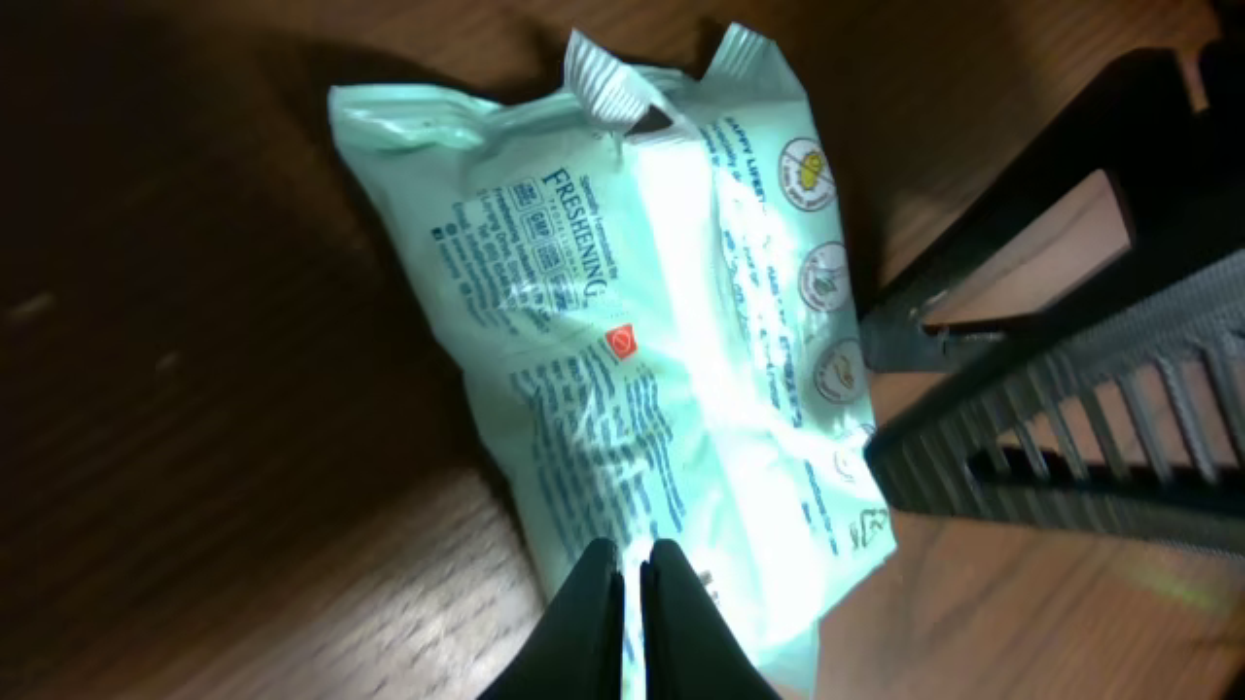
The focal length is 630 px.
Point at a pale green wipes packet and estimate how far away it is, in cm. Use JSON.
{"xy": [625, 259], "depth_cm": 10.0}
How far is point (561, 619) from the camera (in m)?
0.07
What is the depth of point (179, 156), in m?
0.10
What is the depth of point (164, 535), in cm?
9.8
